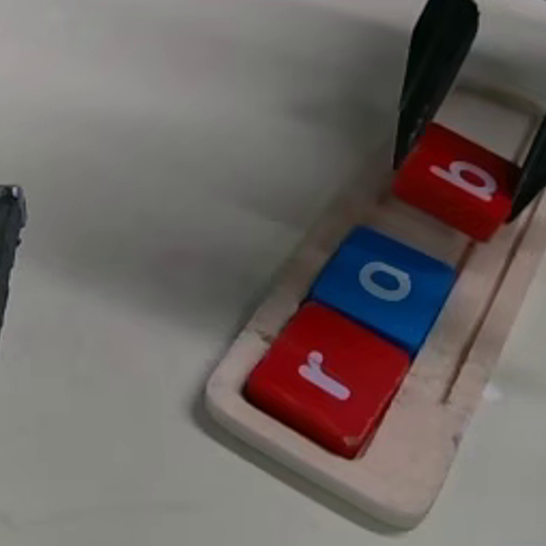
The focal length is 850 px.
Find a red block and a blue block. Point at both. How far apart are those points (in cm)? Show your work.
Red block: pixel (454, 179), depth ~ 23.3 cm
Blue block: pixel (377, 280), depth ~ 22.7 cm
Difference in the image plane ~ 3.5 cm
Depth difference = 23.3 - 22.7 = 0.6 cm
Distance = sqrt(difference in the image plane**2 + depth difference**2) = sqrt(3.5**2 + 0.6**2) = 3.6 cm
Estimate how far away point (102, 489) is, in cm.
18.7
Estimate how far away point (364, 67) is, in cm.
31.1
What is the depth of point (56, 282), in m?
0.23
